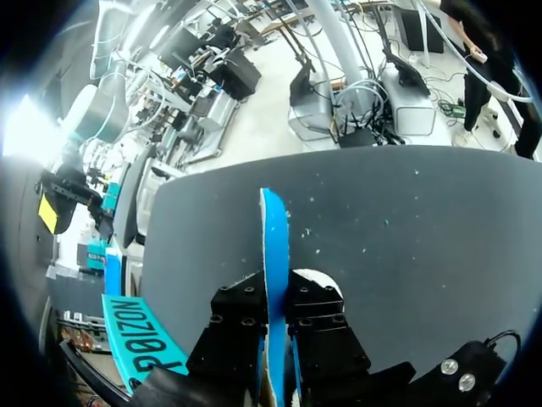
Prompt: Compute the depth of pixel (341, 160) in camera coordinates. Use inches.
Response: 7.6

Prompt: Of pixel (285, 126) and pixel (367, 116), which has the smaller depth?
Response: pixel (367, 116)

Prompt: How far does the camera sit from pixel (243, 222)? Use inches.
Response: 9.8

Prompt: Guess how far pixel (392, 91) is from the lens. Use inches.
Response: 23.3

